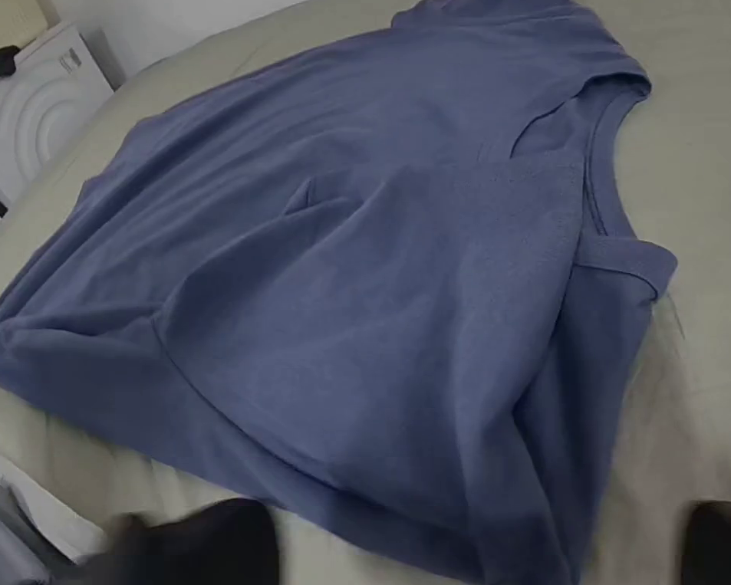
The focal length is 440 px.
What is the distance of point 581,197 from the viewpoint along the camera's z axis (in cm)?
19.0

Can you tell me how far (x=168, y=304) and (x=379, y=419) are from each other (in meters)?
0.143

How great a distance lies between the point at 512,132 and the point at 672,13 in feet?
0.912

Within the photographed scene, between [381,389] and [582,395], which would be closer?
[582,395]

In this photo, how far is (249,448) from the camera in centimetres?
21.5

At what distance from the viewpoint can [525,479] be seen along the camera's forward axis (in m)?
0.124

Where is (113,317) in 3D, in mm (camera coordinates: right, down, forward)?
(-173, 14, 271)

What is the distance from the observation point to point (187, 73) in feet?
2.560

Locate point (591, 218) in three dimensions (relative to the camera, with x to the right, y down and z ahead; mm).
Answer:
(103, -36, 182)

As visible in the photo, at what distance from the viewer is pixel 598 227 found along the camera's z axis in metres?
0.177

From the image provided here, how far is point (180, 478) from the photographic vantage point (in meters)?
0.211

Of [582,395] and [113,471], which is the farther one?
[113,471]

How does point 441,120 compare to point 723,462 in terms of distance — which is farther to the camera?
point 441,120

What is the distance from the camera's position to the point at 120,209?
429 mm

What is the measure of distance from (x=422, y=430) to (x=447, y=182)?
0.137 metres

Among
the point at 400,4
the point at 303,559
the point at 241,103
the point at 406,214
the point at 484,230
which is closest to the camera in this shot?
the point at 303,559

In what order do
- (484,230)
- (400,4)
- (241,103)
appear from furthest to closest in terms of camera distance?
(400,4), (241,103), (484,230)

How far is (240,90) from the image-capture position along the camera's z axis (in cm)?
48.1

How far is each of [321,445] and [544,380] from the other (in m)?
0.097

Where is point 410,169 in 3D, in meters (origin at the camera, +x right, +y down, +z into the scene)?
(0.024, -0.072, 0.247)

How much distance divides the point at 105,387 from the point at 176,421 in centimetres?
5.0

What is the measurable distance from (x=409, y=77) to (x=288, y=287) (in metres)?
0.233

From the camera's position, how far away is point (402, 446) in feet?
0.506
